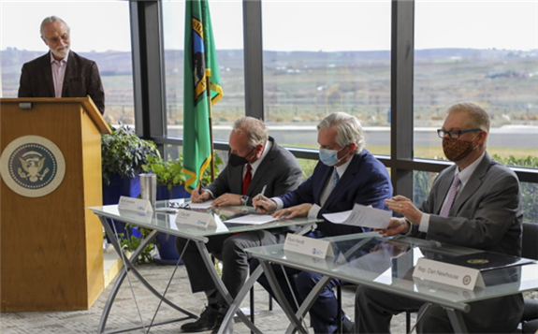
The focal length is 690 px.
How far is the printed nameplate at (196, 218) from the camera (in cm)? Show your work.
Endpoints: (175, 217), (216, 223)
Physical size: about 21.1 cm
Size in pixels = sqrt((216 - 175)^2 + (223 - 217)^2) = 41 px
Distance from the camera = focal length * physical size / size in pixels = 690 * 21.1 / 41 = 355.1 cm
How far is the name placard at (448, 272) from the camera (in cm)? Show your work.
Endpoints: (414, 267), (483, 282)
Physical size: about 23.4 cm
Size in pixels = sqrt((483 - 414)^2 + (282 - 267)^2) = 71 px
Distance from the camera = focal length * physical size / size in pixels = 690 * 23.4 / 71 = 227.4 cm
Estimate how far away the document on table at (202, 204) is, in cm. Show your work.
Endpoints: (188, 205), (212, 202)
Physical size: about 15.0 cm
Size in pixels = sqrt((212 - 188)^2 + (205 - 202)^2) = 24 px
Distance from the camera = focal length * physical size / size in pixels = 690 * 15.0 / 24 = 431.2 cm
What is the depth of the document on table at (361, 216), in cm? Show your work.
Endpoints: (322, 214), (389, 223)
Physical size: about 29.3 cm
Size in pixels = sqrt((389 - 322)^2 + (223 - 214)^2) = 68 px
Distance from the camera = focal length * physical size / size in pixels = 690 * 29.3 / 68 = 297.3 cm
